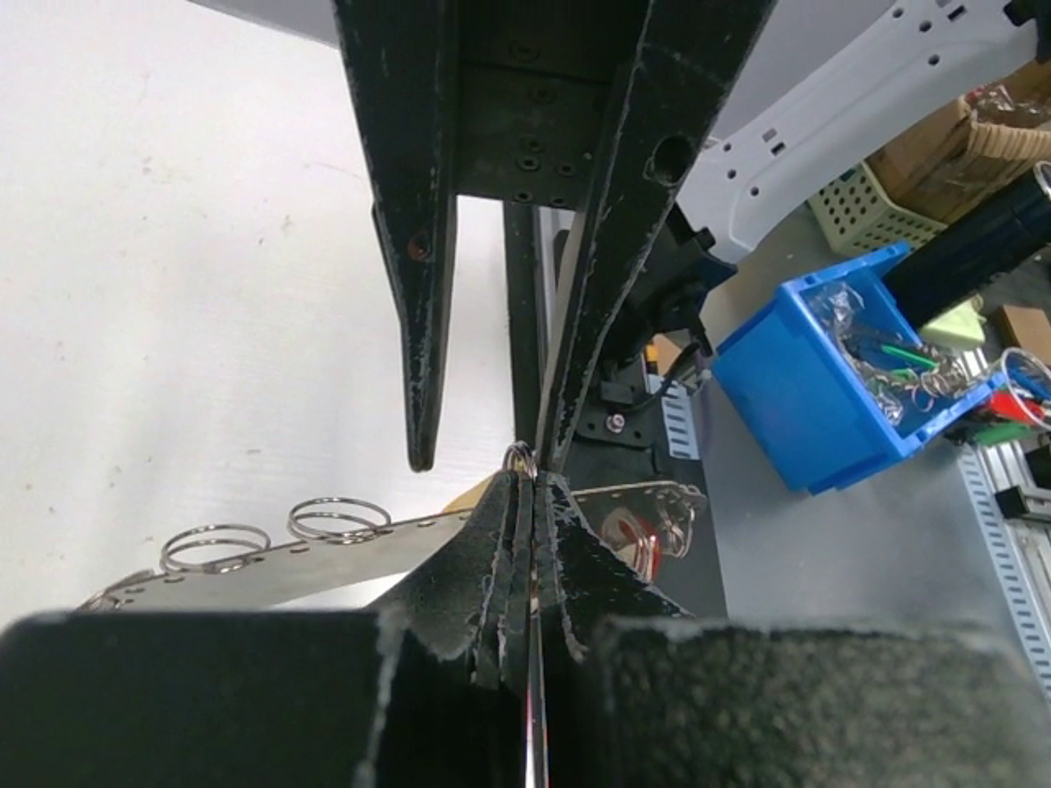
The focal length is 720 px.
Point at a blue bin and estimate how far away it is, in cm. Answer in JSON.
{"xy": [825, 434], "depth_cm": 54.7}
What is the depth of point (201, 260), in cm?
45.9
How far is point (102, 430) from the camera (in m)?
0.385
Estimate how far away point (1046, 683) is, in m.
0.631
